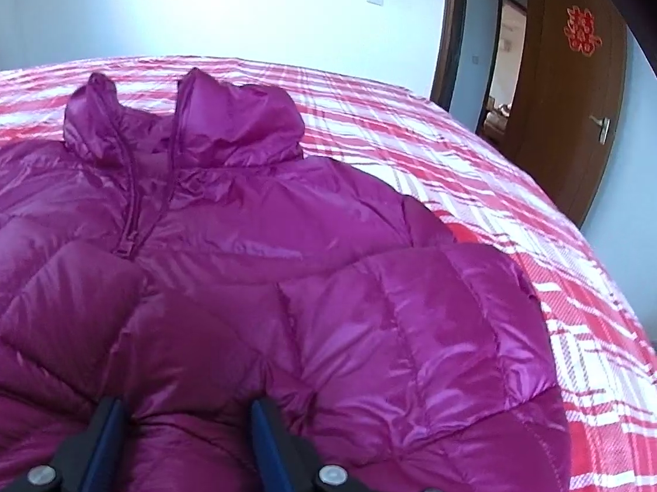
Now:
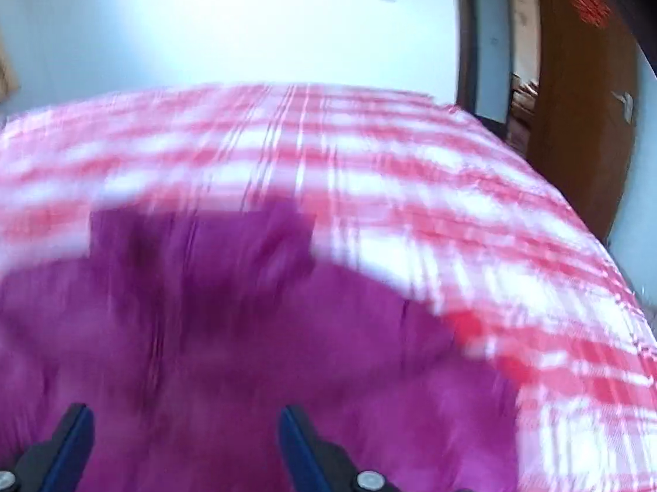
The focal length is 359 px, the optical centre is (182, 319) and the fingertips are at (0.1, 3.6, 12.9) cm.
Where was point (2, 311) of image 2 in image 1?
out of view
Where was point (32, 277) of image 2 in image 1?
out of view
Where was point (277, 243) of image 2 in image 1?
[267, 133]
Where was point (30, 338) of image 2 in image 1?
out of view
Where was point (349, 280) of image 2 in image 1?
[344, 170]
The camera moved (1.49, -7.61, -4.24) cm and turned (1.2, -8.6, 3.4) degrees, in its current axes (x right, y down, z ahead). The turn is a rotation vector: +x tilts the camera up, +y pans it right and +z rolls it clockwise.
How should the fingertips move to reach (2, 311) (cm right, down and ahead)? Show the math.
Match in image 1: out of view, so can't triangulate
Depth ≈ 27.3 cm
Right of the camera ≈ -15.0 cm
Down from the camera ≈ -0.6 cm
From the fingertips = (right, down, depth) - fingertips = (-15.0, -0.6, 27.3) - (0.1, 3.6, 12.9) = (-15.1, -4.2, 14.4) cm
Between the fingers? no
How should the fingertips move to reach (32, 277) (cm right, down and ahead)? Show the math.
Match in image 1: out of view, so can't triangulate
Depth ≈ 29.6 cm
Right of the camera ≈ -13.2 cm
Down from the camera ≈ -3.7 cm
From the fingertips = (right, down, depth) - fingertips = (-13.2, -3.7, 29.6) - (0.1, 3.6, 12.9) = (-13.3, -7.3, 16.7) cm
Between the fingers? no
